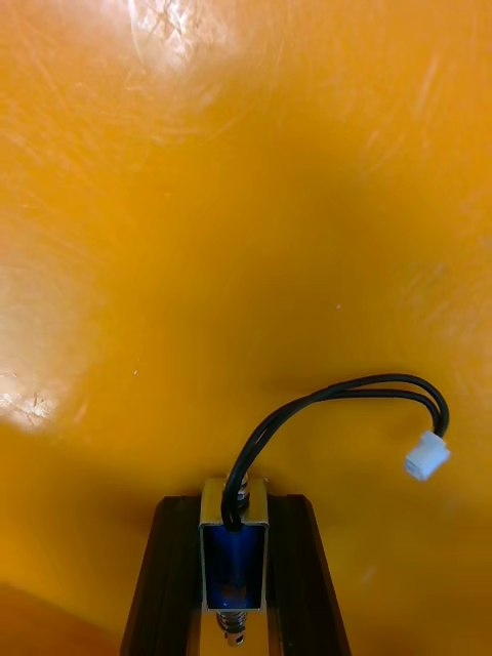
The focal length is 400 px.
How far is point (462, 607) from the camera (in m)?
0.116
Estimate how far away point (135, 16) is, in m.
0.064
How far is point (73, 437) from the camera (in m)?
0.094
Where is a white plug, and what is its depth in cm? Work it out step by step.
Position in the image: (425, 454)
Opposite edges: (408, 474), (442, 439)
Apparent size = sqrt((442 - 408)^2 + (474 - 439)^2) = 49 px
Real size: about 1.2 cm
Depth = focal length * real size / apparent size = 400 * 1.2 / 49 = 9.8 cm
